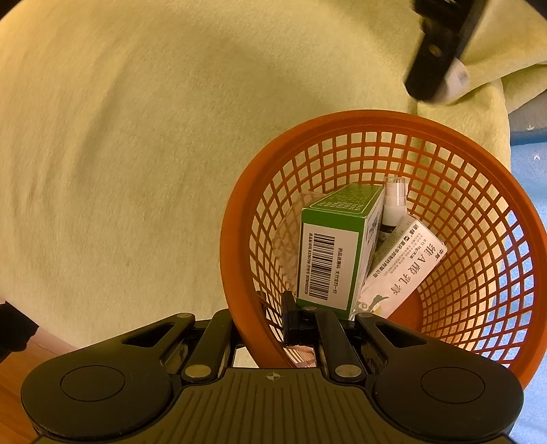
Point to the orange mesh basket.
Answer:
(468, 150)

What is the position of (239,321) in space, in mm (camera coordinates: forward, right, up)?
(86, -11, -29)

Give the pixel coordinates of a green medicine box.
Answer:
[337,239]

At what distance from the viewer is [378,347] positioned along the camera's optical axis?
0.064 metres

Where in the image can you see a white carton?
(403, 270)

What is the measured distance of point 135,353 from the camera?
57mm

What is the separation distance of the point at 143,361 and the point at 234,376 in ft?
0.077

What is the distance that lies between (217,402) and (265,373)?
0.59 inches

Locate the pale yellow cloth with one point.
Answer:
(120, 154)

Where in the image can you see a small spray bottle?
(393, 202)

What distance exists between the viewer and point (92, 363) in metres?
0.049

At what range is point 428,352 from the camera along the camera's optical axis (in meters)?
0.056

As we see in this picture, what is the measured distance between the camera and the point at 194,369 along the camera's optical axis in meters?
0.055

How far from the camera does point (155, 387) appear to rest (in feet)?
0.151

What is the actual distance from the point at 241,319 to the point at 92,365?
0.173ft

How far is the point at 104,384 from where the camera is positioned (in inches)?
1.69

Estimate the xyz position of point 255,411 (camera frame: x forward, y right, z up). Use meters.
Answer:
(0.043, -0.003, -0.034)

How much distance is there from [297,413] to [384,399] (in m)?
0.019

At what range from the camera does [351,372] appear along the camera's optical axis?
0.177ft
